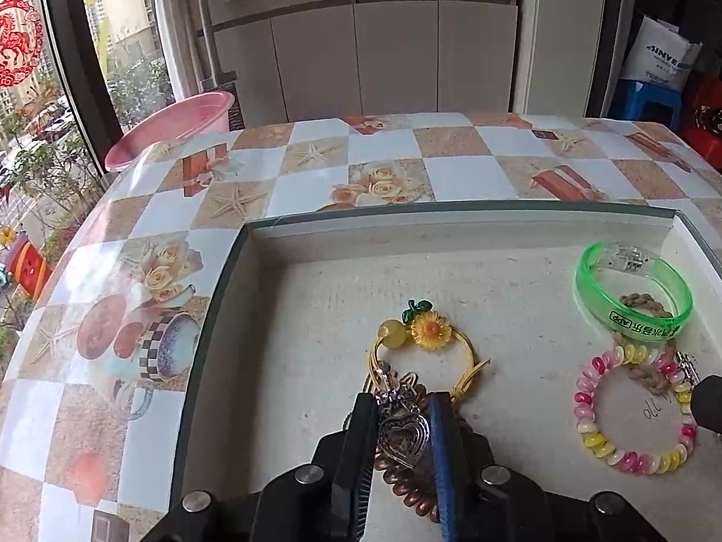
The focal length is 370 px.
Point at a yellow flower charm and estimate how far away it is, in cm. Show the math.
Position in the image: (429, 328)
Edge pixels: (411, 335), (450, 326)
Size in the image = √((450 − 411)² + (335 − 326)²) = 40 px
Actual size ≈ 1.9 cm
Depth = focal length × actual size / size in the image = 370 × 1.9 / 40 = 17.6 cm
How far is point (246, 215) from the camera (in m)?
0.26
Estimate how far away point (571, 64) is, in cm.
101.4
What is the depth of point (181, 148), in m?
0.34
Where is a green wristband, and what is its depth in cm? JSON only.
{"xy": [619, 257], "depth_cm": 20.8}
